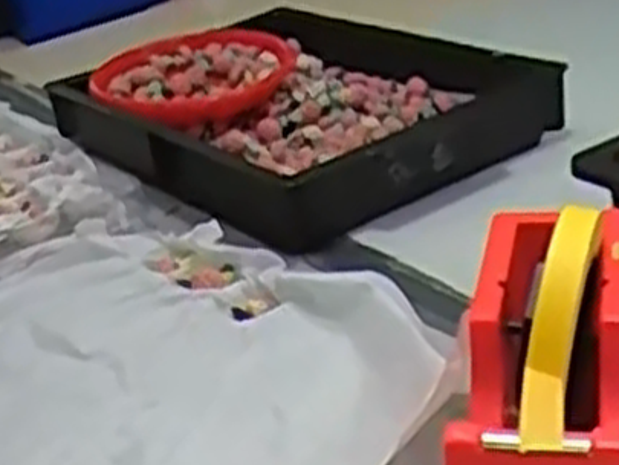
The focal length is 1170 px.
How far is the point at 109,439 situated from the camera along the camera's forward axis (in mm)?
593

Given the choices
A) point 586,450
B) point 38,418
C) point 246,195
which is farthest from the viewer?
point 246,195

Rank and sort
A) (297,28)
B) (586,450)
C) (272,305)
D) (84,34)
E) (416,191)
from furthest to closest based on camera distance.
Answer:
(84,34)
(297,28)
(416,191)
(272,305)
(586,450)

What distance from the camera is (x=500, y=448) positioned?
434 mm

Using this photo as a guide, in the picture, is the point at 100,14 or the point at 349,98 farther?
the point at 100,14

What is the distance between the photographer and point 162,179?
0.991 metres

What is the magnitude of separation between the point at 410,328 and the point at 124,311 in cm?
21.4

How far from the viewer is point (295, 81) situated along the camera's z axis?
1052 millimetres

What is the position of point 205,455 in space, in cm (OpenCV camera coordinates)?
(-5.1, 10.9, 57.0)

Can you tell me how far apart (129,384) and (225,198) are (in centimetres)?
38.1

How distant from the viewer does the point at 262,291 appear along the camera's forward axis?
73.8 cm

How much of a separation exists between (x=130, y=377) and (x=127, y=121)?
0.408 metres

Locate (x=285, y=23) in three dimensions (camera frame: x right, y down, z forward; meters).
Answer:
(-0.026, -0.218, 1.226)

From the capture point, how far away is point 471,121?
35.08 inches

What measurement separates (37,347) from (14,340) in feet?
0.066

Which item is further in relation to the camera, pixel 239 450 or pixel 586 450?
pixel 239 450

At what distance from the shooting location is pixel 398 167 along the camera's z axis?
33.93 inches

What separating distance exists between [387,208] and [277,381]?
286 millimetres

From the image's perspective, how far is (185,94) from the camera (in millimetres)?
1039

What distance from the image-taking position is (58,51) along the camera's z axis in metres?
1.529

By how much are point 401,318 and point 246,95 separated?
46.7 centimetres

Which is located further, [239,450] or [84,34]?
[84,34]

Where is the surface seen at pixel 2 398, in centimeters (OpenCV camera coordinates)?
(-17.6, 9.5, 66.0)
